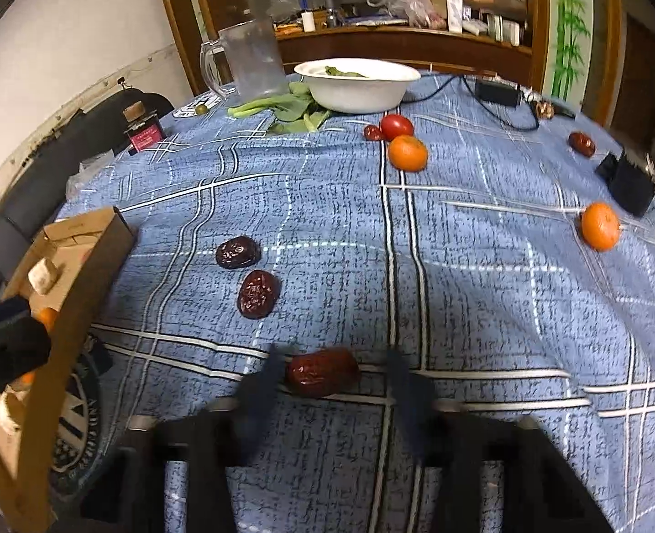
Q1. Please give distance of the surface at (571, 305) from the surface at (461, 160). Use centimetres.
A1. 15.3

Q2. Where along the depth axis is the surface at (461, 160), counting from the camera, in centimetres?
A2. 21.3

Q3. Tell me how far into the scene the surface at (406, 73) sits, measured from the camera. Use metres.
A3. 0.286

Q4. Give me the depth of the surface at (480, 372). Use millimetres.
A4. 110

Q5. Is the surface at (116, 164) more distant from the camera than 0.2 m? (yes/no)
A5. Yes.

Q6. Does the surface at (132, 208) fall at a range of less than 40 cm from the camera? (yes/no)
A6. Yes.

